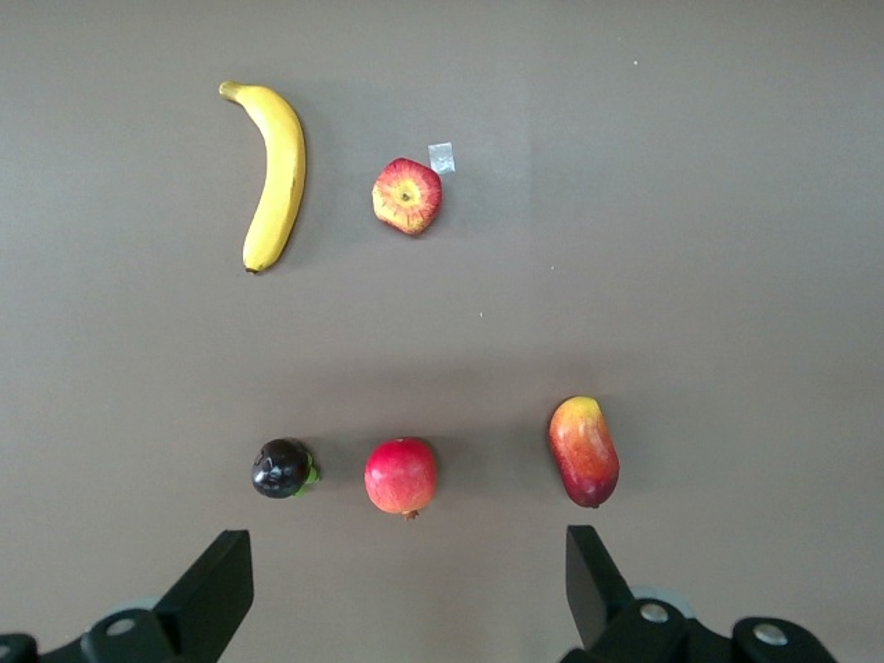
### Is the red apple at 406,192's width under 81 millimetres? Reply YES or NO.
YES

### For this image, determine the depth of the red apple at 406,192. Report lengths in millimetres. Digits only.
515

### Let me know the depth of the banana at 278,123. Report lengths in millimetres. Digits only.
520

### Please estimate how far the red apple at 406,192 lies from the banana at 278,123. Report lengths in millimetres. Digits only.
144

